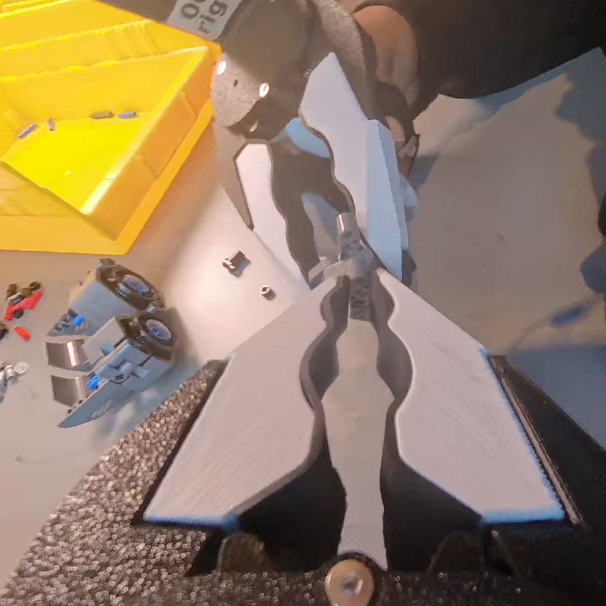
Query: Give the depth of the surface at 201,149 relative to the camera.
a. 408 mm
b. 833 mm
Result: a.
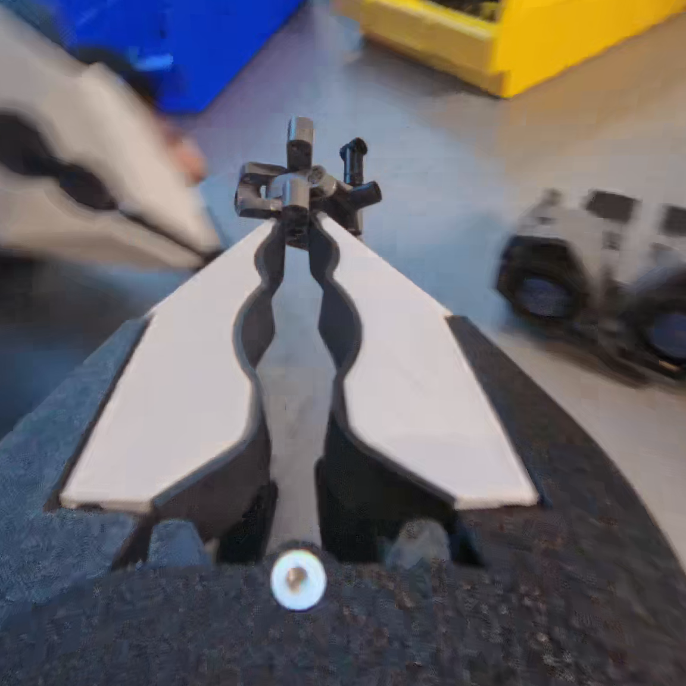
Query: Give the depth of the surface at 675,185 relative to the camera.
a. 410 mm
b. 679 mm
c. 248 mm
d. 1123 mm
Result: c.
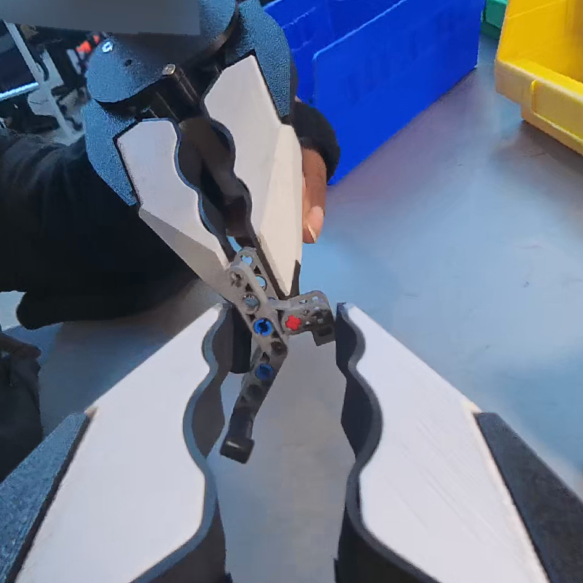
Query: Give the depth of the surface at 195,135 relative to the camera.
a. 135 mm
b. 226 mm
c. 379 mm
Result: b.
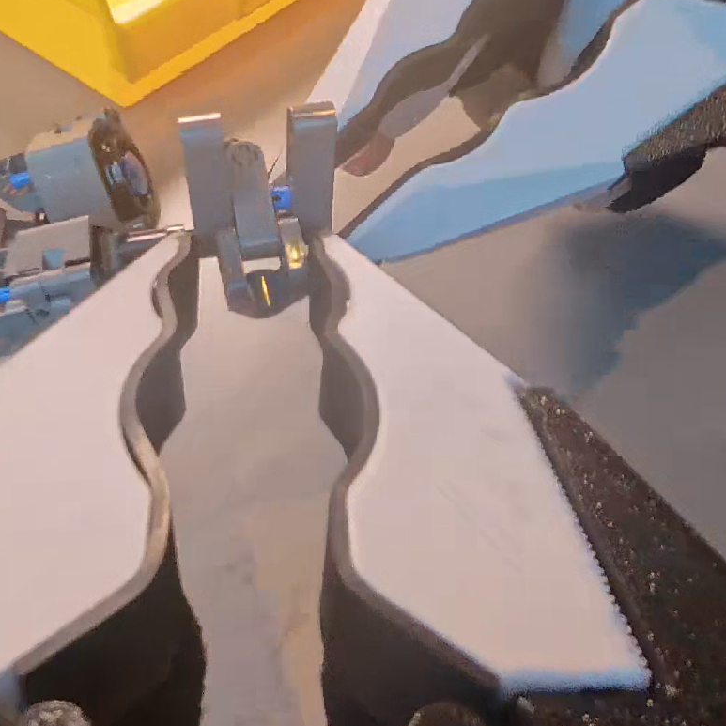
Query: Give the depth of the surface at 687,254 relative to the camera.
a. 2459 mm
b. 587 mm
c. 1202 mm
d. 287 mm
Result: d.
